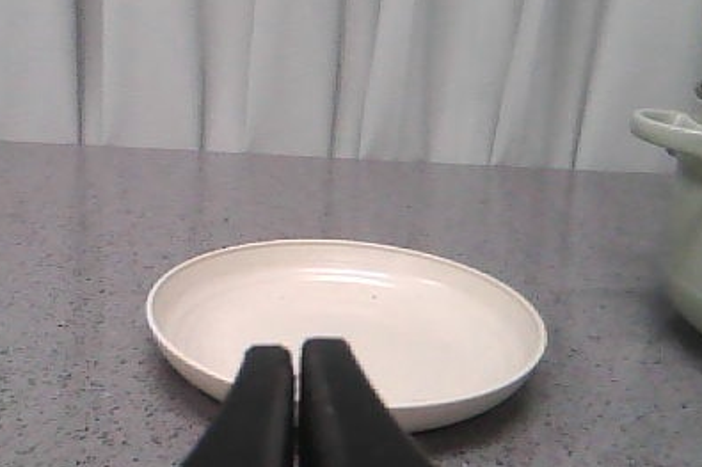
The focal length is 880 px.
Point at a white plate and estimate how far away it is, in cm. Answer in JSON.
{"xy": [445, 341], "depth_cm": 45.5}
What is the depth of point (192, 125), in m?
0.867
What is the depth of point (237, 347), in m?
0.440
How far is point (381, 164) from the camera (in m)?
0.850
